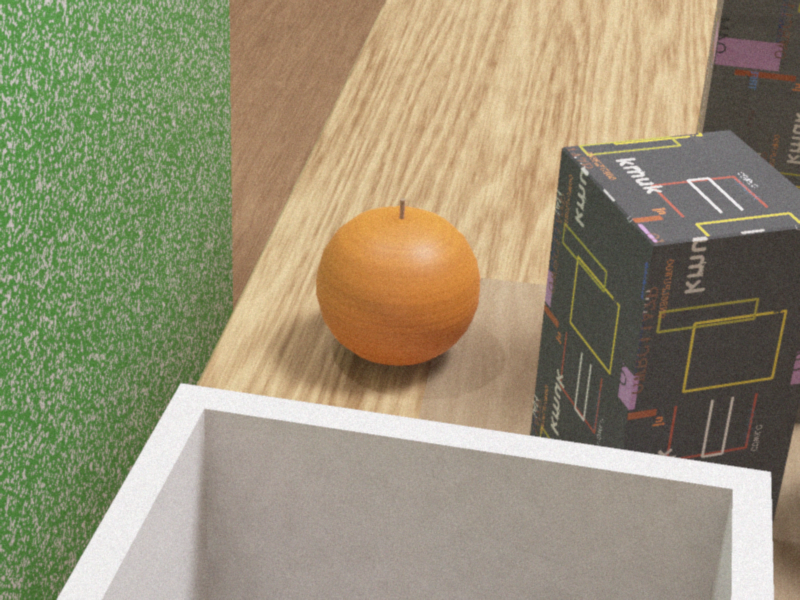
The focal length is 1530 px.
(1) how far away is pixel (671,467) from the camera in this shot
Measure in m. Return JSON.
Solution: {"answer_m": 0.499}
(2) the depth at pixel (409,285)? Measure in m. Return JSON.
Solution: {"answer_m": 0.716}
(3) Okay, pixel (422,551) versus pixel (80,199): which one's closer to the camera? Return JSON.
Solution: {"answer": "pixel (422,551)"}
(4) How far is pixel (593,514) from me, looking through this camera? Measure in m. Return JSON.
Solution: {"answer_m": 0.507}
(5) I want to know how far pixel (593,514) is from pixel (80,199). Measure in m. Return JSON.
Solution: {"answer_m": 0.880}
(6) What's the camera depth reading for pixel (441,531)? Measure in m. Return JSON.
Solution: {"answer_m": 0.523}
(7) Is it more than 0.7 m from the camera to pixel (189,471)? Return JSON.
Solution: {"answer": false}
